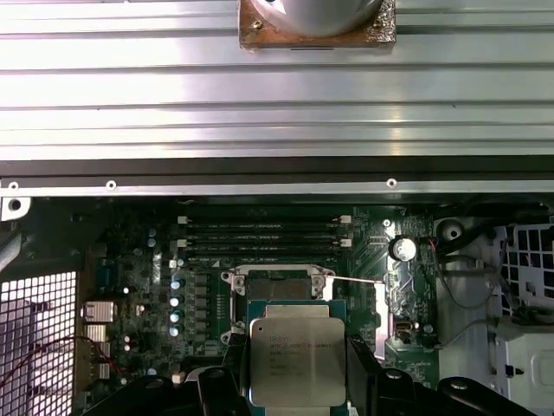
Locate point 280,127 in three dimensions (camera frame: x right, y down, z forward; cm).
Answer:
(0.3, -8.4, 34.4)

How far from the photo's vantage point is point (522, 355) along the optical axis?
0.223 m

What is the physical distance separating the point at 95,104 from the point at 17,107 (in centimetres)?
8.2

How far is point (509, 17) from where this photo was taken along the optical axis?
13.64 inches

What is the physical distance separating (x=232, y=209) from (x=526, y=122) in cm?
30.4

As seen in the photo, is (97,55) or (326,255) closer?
(326,255)

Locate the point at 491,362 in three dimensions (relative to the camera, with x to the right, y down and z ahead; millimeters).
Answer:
(199, 140, 315)

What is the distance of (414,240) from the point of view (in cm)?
31.1

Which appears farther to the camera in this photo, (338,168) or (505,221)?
(505,221)

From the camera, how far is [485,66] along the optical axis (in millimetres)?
344

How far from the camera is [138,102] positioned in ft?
1.145

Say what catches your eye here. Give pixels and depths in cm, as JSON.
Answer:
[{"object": "cpu", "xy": [296, 355], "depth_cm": 14.5}]

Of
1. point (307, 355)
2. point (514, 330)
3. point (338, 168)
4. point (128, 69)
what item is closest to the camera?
point (307, 355)

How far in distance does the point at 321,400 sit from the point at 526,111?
35.3 centimetres

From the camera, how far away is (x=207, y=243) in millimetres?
312

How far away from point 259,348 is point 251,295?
163mm

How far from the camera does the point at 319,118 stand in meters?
0.344

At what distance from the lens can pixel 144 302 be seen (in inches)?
12.20
